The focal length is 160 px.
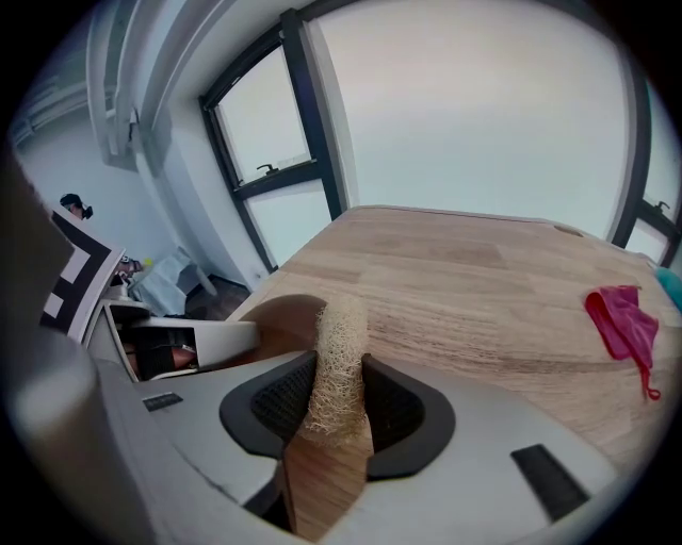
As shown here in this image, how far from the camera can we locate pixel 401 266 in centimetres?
22.5

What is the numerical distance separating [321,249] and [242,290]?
1.55m

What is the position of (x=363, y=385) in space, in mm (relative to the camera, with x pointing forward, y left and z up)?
(93, -15, -76)

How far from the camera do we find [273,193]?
0.97 m

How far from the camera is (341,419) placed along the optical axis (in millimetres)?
79

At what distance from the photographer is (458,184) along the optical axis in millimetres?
556

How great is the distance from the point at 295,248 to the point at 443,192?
105.1cm

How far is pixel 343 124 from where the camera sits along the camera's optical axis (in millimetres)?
593

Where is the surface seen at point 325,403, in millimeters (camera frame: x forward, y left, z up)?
(85, 10, -85)

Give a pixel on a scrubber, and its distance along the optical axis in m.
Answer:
(339,357), 0.095 m

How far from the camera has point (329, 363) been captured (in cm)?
9.5

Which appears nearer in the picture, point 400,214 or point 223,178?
point 400,214

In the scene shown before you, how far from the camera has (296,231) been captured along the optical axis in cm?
111.2

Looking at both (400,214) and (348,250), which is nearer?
(348,250)

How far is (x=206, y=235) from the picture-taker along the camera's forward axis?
3.819 feet

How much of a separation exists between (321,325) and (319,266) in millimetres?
169

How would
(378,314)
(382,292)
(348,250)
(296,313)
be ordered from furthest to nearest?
(348,250) > (382,292) > (378,314) > (296,313)

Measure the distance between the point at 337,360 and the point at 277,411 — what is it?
4.6 cm
